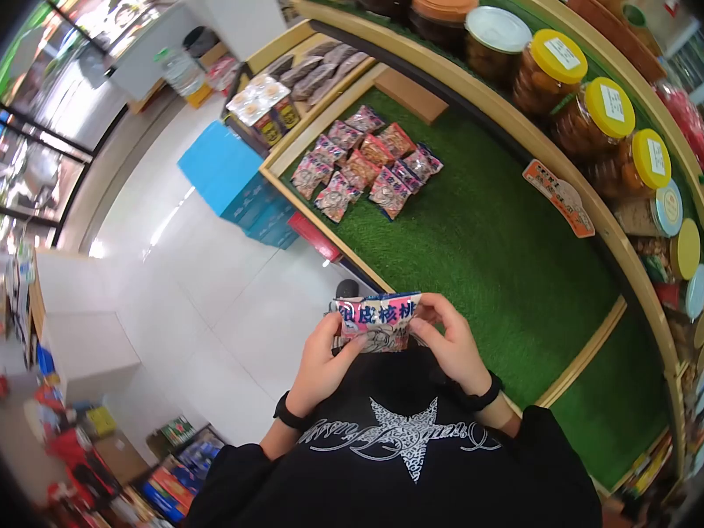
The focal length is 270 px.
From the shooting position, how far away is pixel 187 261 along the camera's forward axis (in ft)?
5.370

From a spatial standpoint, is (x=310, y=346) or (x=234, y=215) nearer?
(x=310, y=346)

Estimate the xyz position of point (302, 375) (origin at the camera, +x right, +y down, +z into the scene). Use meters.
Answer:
(-0.061, 0.135, 0.305)

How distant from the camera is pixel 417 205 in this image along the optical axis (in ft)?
2.400

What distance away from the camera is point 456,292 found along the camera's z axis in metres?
0.716

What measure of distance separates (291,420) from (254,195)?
75.8 cm

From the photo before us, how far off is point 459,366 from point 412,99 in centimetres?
72.5

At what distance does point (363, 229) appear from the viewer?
2.494ft

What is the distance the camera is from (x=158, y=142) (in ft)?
5.082

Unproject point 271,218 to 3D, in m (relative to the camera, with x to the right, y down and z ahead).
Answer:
(-0.325, -0.182, 1.048)

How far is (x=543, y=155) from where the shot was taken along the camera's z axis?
11.76 inches

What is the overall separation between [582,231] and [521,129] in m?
0.193

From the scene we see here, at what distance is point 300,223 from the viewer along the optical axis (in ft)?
3.235

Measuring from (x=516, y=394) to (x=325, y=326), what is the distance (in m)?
0.756

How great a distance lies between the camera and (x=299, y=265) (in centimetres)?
143.1

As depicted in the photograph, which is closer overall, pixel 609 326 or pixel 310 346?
pixel 310 346

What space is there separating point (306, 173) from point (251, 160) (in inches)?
8.46

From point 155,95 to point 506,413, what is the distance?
10.116 feet

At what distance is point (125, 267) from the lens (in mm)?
1599

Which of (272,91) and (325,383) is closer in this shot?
(325,383)

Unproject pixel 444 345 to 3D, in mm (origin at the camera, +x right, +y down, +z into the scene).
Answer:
(106, 95, 288)
